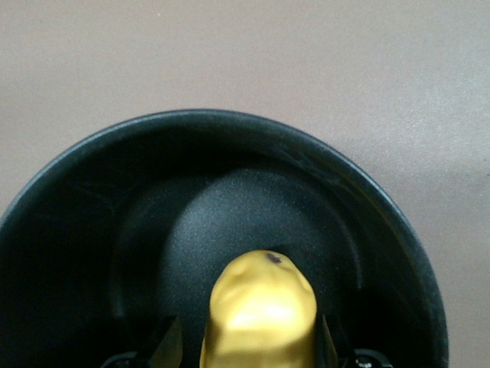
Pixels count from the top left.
fingertip distance (the small yellow-orange oval potato at (257, 331)) = 2.6 centimeters
